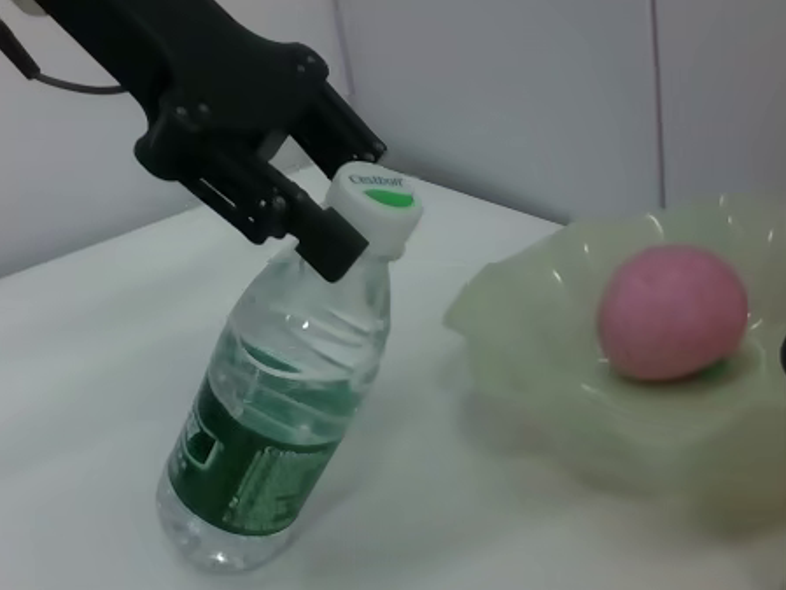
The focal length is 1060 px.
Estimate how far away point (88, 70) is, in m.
0.829
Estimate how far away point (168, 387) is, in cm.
62.0
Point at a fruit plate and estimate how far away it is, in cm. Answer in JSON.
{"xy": [702, 436], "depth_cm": 37.7}
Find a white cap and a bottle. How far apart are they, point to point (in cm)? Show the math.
White cap: pixel (375, 198), depth: about 37.7 cm
Bottle: pixel (301, 347), depth: about 38.8 cm
Gap in the image plane: about 5.9 cm
Depth gap = 38.8 - 37.7 = 1.1 cm
Total distance = sqrt(gap in the image plane^2 + depth gap^2) = sqrt(5.9^2 + 1.1^2) = 6.0 cm
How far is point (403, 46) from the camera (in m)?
0.816
